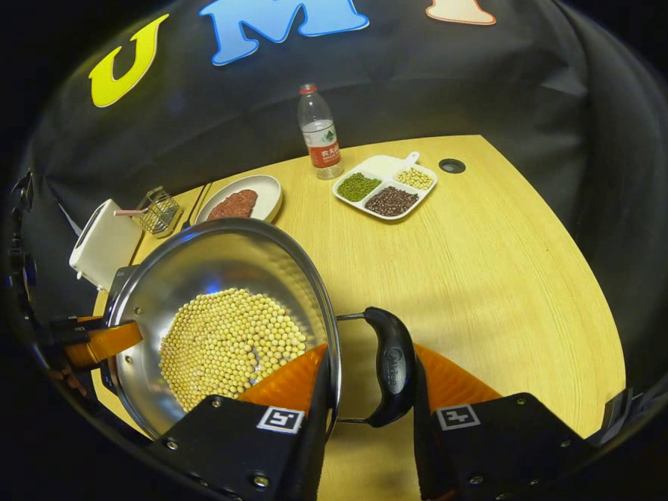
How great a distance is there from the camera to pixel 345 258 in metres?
0.351

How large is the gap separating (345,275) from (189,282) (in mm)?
204

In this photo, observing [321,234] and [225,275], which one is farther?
[321,234]

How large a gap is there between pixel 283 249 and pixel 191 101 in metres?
0.569

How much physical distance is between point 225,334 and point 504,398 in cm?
23.2

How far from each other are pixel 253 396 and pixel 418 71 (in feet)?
2.009

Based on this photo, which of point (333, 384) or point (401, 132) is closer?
point (333, 384)

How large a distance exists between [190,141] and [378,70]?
500mm

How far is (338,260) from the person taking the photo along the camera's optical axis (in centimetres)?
35.2

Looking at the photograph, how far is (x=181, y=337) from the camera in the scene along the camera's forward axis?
0.719 ft

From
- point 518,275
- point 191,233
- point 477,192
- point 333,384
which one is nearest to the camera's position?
point 333,384

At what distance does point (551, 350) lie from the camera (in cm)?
17.8

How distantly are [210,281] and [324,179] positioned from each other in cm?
33.8

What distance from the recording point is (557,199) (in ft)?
1.530

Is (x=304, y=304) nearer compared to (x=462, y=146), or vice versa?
(x=304, y=304)

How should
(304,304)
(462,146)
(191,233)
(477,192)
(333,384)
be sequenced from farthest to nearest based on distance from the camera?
(462,146)
(477,192)
(191,233)
(304,304)
(333,384)

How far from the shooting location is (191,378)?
7.27 inches

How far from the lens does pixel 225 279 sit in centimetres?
24.1

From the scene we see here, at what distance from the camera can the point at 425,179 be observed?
397 millimetres

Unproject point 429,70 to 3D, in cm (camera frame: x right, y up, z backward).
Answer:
(18.7, 44.3, -35.2)

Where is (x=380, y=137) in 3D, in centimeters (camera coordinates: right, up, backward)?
(10.6, 31.2, -52.3)

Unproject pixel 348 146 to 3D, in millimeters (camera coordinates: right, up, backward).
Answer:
(29, 291, -549)

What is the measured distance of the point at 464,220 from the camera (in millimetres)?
334
